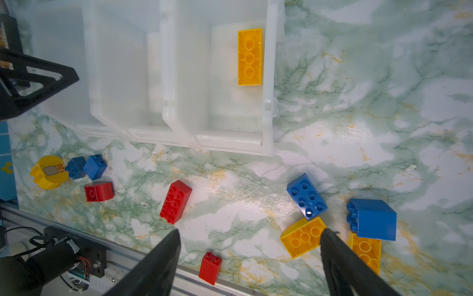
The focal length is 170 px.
Up-down offset from the TCP line to the small yellow block at (365, 247), per the wrist camera, in m? down 0.112
How far ahead of the fingertips is the yellow lego at (301, 235), measured along the gripper's pointing direction, in m? Just the number. 0.087
how much distance between gripper fingers and the blue lego at (96, 165)
In m, please. Just the number. 0.387
What's the sideways correction so the jaws line up with the small yellow block at (365, 247), in m? right 0.144
From the jaws, how far left or right is the blue block at (372, 218), in m? right 0.142
Which way is the yellow lego at (301, 235) from the fingertips, left or right, and how far, in m? right 0.072
In the direction the gripper is pointing, how far off is the blue block at (372, 218), in m? Just the number. 0.071
